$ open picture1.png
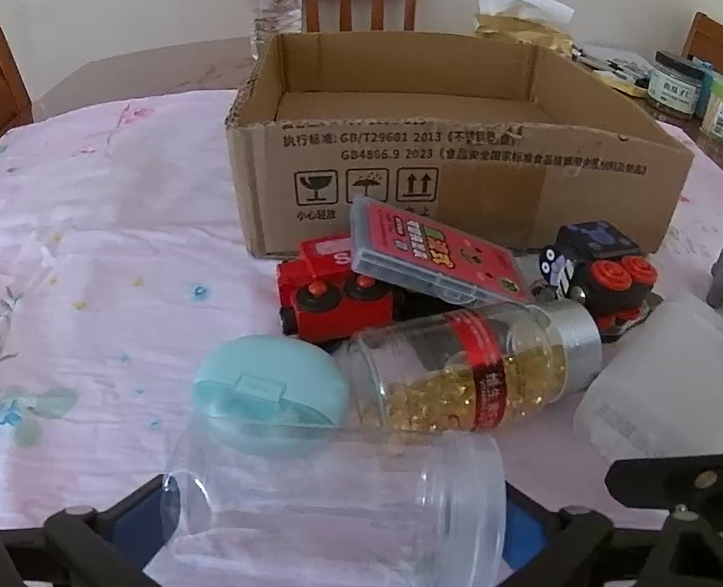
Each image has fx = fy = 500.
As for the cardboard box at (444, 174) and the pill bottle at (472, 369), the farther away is the cardboard box.
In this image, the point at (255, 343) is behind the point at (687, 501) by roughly 77 mm.
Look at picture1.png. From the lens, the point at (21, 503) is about 150 mm away.
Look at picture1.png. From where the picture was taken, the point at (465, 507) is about 117 mm away.
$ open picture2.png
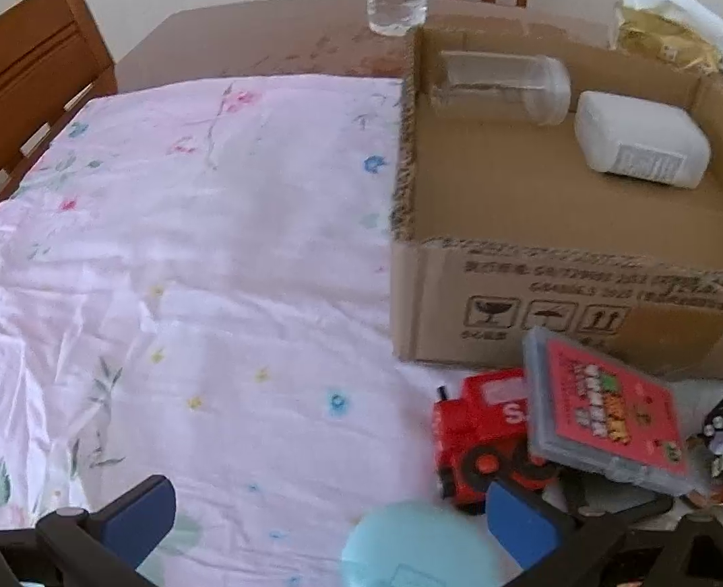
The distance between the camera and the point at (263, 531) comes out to 180 mm.
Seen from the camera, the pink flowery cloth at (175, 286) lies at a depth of 261 mm.
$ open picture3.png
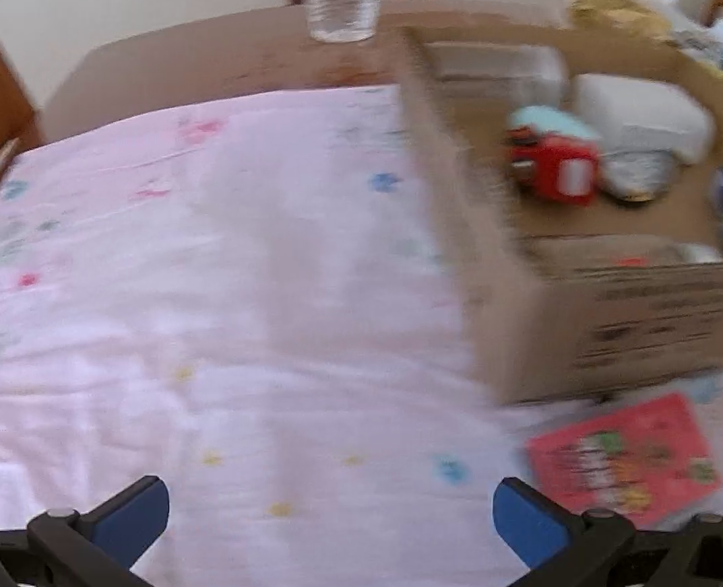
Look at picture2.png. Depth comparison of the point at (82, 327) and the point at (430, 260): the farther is the point at (82, 327).
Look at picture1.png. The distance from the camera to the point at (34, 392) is 191 mm.
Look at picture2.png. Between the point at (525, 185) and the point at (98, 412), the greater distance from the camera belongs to the point at (525, 185).
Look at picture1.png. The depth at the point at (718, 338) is 177 mm.
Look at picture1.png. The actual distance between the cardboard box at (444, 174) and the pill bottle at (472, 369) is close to 114 mm.
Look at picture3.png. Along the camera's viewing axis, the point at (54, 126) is 399 mm out.
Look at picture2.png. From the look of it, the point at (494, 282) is 180 mm from the camera.
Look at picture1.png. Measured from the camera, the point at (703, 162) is 432 mm away.
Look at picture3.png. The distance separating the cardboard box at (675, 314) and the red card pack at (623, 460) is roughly 56 mm.
